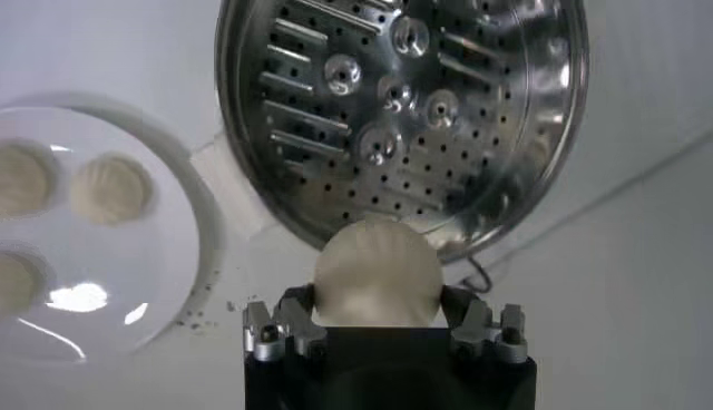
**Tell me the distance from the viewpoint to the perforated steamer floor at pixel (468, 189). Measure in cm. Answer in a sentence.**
Measured from the camera, the perforated steamer floor at pixel (468, 189) is 37.4 cm away.

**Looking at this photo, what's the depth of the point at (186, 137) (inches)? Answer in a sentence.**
Measured from the camera, the point at (186, 137) is 17.9 in away.

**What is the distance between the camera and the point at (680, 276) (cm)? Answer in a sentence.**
The point at (680, 276) is at a depth of 62.2 cm.

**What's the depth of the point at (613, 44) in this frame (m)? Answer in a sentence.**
The point at (613, 44) has a depth from the camera of 0.521 m.

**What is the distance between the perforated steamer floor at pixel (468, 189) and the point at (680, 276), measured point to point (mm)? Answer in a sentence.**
Measured in 3D, the distance from the perforated steamer floor at pixel (468, 189) to the point at (680, 276) is 523 mm.

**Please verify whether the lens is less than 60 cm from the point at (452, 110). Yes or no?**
yes

